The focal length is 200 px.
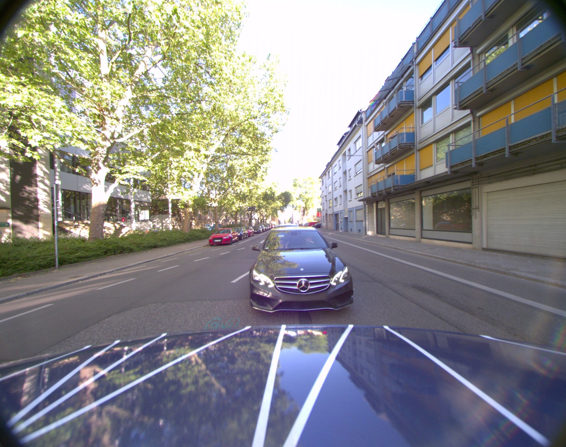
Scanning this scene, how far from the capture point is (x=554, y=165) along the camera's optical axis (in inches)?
253

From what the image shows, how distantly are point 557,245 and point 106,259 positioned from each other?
17878 millimetres

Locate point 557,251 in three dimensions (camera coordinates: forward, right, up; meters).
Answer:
(6.44, 8.87, -0.85)

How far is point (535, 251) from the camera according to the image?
7007mm

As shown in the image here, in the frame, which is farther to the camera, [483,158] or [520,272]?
[483,158]

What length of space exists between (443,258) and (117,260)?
1533 centimetres

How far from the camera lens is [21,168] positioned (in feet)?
41.4

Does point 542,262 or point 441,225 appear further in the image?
point 441,225

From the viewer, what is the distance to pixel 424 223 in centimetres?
1279

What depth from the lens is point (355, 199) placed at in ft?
80.4

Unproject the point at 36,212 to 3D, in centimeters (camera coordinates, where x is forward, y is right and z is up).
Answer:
(1334, -1660, 91)

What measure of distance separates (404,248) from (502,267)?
5049mm

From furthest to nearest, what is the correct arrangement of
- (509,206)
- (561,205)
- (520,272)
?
(509,206), (561,205), (520,272)

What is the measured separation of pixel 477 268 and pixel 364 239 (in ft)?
36.1

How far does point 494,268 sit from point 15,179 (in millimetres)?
24704

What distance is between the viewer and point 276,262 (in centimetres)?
390

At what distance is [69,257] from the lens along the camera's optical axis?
27.2 ft

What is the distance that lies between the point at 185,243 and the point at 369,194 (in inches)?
726

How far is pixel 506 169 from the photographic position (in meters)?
7.75

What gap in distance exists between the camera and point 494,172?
27.0 ft

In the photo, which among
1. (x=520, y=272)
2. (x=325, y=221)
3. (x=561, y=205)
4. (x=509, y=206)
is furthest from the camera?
(x=325, y=221)

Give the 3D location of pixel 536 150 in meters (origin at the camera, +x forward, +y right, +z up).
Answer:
(5.83, 7.41, 2.19)

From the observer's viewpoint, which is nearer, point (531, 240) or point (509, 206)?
point (531, 240)
